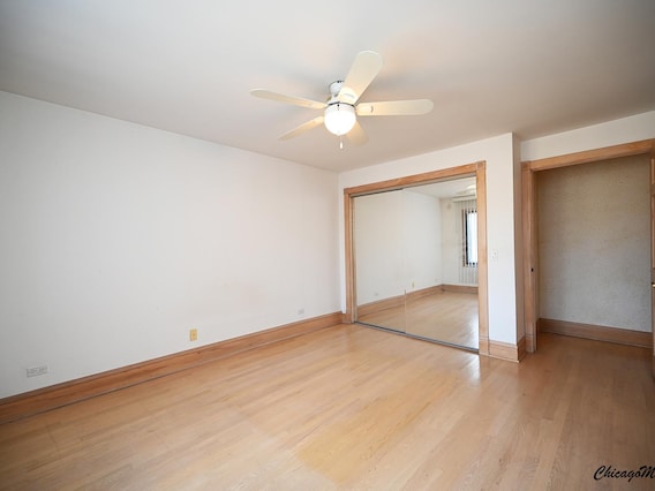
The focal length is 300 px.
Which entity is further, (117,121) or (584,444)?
(117,121)

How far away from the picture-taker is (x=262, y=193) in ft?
12.7

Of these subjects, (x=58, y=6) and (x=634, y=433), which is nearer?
(x=58, y=6)

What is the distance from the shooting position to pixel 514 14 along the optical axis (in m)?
1.58

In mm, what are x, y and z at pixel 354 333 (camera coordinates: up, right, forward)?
(-1274, 378, 4348)

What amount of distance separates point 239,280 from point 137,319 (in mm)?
1142

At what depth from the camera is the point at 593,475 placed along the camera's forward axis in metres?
1.69

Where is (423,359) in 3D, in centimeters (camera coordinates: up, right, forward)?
(-126, 106, 337)

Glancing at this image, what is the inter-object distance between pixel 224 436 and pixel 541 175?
5.01 metres

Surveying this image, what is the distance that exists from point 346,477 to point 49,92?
3.36 m

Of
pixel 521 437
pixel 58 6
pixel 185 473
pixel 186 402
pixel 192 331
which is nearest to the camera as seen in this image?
pixel 58 6

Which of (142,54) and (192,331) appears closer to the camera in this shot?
(142,54)

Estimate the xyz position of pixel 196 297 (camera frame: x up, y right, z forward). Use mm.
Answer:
(-575, -1442, 3214)

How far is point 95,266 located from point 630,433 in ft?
13.7

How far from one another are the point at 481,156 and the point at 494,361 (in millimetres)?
2272

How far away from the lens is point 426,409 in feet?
7.67

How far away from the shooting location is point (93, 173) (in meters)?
2.56

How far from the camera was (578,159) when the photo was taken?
10.8 ft

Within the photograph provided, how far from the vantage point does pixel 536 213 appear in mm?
4384

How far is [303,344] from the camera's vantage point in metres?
3.89

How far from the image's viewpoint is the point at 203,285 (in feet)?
10.7

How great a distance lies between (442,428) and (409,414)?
24 centimetres

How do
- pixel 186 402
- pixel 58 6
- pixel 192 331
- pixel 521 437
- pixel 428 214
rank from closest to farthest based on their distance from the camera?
pixel 58 6
pixel 521 437
pixel 186 402
pixel 192 331
pixel 428 214
